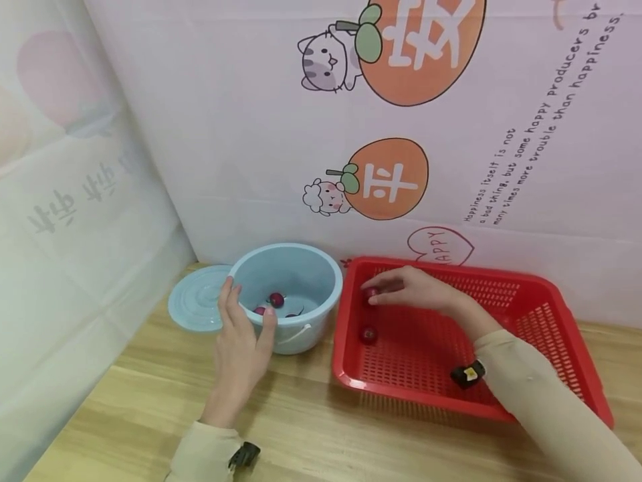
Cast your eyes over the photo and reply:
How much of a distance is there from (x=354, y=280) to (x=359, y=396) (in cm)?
21.3

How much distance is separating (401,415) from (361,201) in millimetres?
383

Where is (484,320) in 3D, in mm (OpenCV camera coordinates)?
(215, 118, 444)

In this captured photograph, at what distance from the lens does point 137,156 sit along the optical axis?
0.553 meters

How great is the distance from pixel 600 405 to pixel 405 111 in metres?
0.485

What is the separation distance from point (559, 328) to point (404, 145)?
0.393 m

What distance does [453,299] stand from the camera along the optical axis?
1.529 feet

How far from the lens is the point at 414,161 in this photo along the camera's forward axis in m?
0.472

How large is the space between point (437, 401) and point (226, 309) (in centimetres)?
31.7

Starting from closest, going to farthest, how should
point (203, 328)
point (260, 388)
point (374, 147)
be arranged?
1. point (374, 147)
2. point (260, 388)
3. point (203, 328)

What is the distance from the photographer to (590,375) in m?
0.465

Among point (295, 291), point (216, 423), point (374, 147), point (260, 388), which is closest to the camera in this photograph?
point (216, 423)

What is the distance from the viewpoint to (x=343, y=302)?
539mm

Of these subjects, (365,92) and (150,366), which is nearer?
(365,92)

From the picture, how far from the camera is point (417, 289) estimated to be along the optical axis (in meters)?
0.496

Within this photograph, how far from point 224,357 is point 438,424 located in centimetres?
34.8

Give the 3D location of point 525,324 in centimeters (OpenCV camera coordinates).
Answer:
(35.8, 16.5, 59.6)

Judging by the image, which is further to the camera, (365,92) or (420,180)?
(420,180)

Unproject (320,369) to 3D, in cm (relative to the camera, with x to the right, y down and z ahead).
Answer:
(-0.3, 25.5, 56.9)

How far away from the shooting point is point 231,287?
499mm

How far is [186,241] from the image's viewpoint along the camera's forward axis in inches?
28.85

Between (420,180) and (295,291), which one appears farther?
(295,291)

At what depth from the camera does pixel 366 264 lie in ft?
2.053
